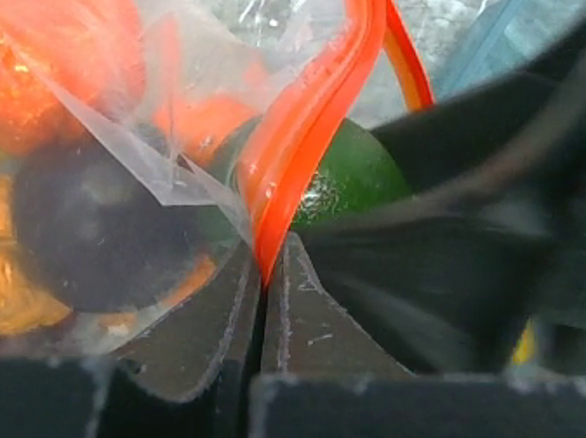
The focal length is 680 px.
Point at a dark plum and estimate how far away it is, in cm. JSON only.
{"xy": [98, 232], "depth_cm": 22.1}
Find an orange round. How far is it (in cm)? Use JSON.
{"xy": [11, 63], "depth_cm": 21.2}
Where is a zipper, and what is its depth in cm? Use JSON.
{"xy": [313, 115], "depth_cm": 13.6}
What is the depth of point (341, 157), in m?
0.21
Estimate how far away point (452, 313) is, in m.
0.15
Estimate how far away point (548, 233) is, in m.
0.14
